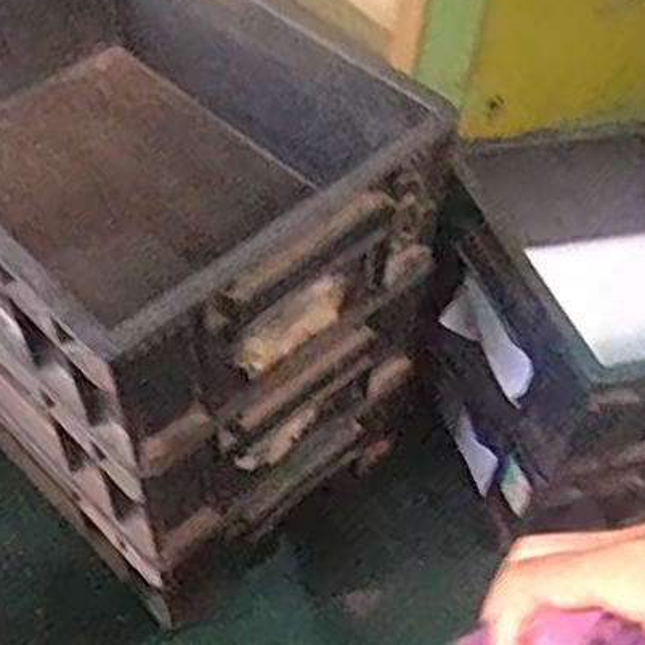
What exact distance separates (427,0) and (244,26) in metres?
0.118

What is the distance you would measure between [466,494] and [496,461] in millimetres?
40

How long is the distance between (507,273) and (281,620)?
0.302 meters

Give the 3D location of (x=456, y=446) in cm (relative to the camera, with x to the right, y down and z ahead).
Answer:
(10.7, 10.0, 73.3)

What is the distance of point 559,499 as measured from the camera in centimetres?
66.9

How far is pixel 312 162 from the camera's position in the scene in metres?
0.610

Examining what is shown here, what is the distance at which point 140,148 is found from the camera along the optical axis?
0.667m

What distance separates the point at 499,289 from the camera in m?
0.624

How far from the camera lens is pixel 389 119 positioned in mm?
534

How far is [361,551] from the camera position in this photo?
701mm

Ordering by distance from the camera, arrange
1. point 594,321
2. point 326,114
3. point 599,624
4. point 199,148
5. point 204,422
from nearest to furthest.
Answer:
point 599,624
point 204,422
point 326,114
point 199,148
point 594,321

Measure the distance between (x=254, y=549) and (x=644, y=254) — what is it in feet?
1.402

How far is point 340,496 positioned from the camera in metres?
0.714

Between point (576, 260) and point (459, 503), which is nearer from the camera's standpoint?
point (459, 503)

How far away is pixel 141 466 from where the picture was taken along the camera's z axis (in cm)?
48.3

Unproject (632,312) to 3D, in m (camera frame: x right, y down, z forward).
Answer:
(0.269, -0.008, 0.801)

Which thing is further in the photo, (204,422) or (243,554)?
(243,554)

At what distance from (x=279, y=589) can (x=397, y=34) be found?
405 mm

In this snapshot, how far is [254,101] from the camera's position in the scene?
62.0cm

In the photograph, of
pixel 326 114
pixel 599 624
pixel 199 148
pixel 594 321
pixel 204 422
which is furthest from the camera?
pixel 594 321

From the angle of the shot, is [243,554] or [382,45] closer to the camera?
[382,45]

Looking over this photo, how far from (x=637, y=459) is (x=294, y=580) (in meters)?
0.266

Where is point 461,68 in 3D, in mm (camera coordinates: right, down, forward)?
(96, -176, 644)
